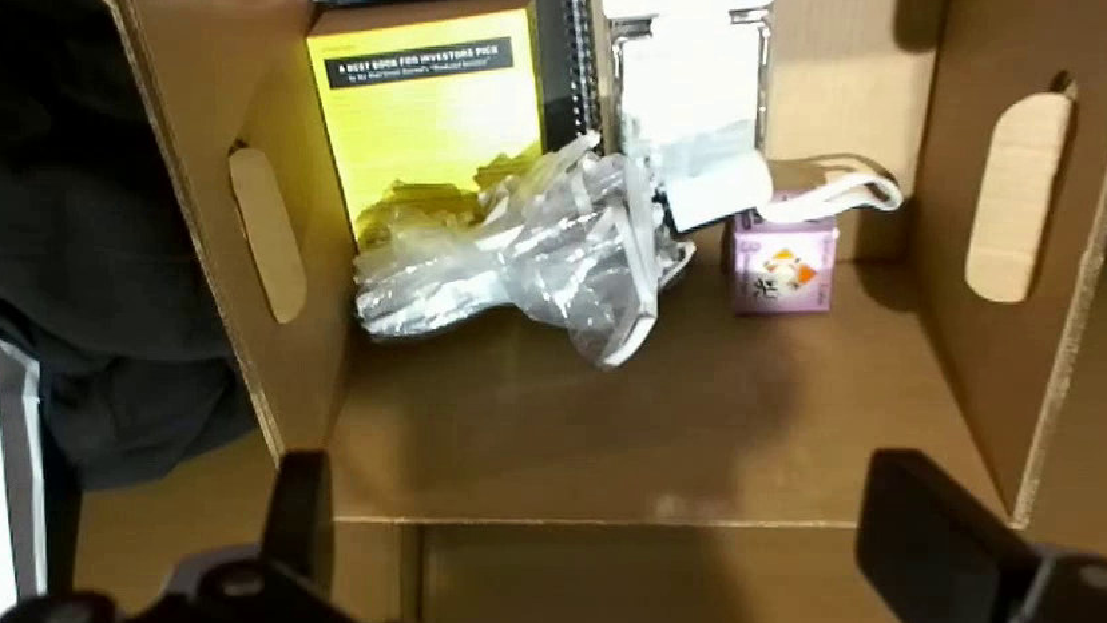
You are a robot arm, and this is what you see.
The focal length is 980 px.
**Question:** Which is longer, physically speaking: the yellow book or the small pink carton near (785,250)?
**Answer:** yellow book

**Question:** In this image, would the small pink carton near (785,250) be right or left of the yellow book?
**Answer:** right

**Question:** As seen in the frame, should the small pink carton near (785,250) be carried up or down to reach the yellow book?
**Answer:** up

